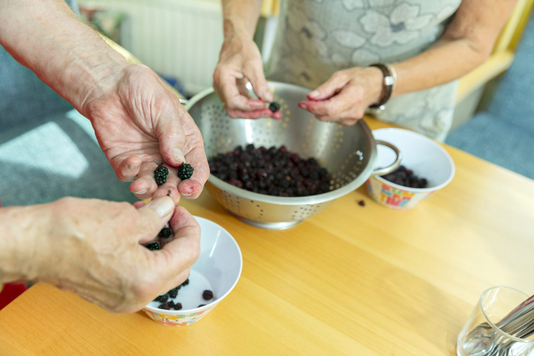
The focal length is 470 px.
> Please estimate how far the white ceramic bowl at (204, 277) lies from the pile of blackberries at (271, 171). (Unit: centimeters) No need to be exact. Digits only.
18
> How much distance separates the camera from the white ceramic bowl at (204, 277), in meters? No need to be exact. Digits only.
0.54
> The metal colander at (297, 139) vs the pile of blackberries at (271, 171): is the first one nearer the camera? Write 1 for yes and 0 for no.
0
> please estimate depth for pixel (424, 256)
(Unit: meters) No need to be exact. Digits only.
0.59
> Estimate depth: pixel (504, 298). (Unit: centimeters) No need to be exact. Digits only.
50
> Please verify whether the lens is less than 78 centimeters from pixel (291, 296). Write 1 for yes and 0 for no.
1
